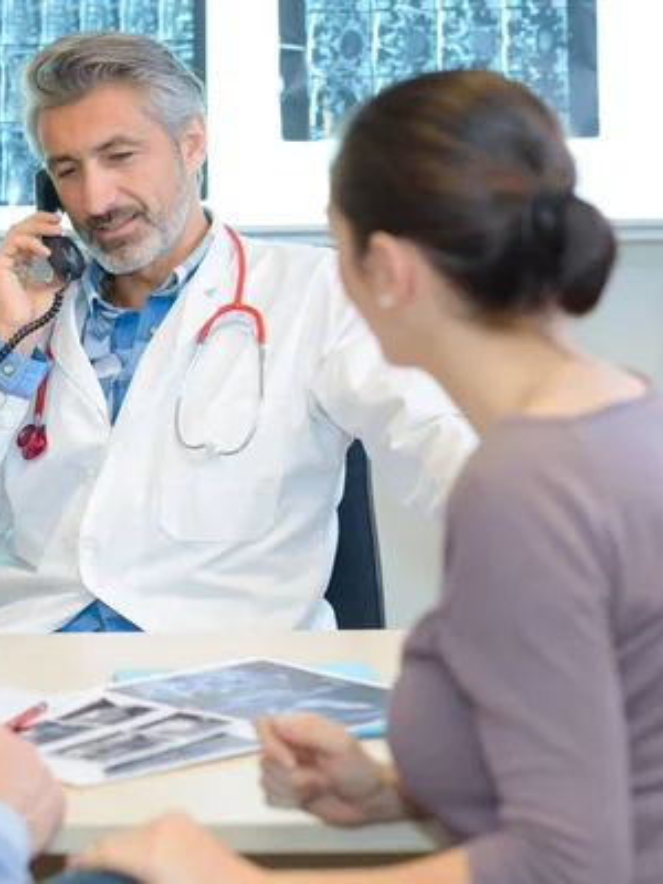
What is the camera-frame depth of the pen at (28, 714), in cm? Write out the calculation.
Edges: (6, 728), (47, 703)
Real span parallel to the image plane ~ 4.4 cm
Span in the image = sqrt((47 - 6)**2 + (728 - 703)**2) = 48 px
Focal length ~ 1750 px
Distance = focal length * real span / span in the image = 1750 * 4.4 / 48 = 160.4 cm
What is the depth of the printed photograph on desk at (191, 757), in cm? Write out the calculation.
Edges: (108, 772), (255, 739)
Real span parallel to the image plane ~ 13.0 cm
Span in the image = sqrt((255 - 108)**2 + (772 - 739)**2) = 151 px
Distance = focal length * real span / span in the image = 1750 * 13.0 / 151 = 150.7 cm
